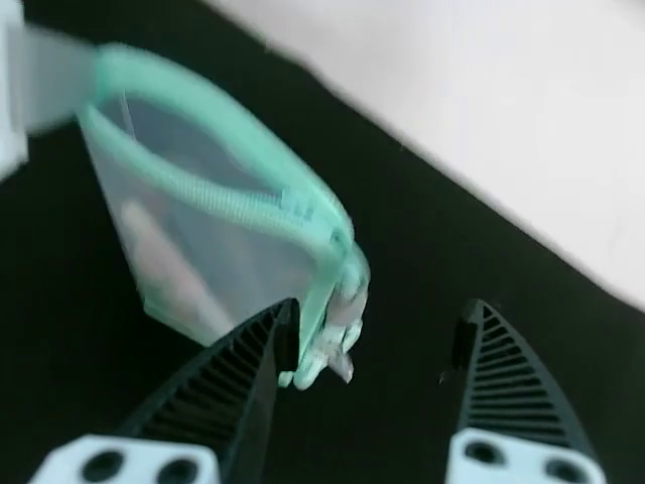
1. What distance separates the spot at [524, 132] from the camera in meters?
About 0.387 m.
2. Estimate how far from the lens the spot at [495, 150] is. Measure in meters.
About 0.415 m.
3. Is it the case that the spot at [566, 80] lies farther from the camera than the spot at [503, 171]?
No.
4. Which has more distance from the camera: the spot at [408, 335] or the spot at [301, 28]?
The spot at [301, 28].
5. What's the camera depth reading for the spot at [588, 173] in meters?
About 0.381 m.
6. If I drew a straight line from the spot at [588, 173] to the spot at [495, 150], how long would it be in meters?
About 0.078 m.
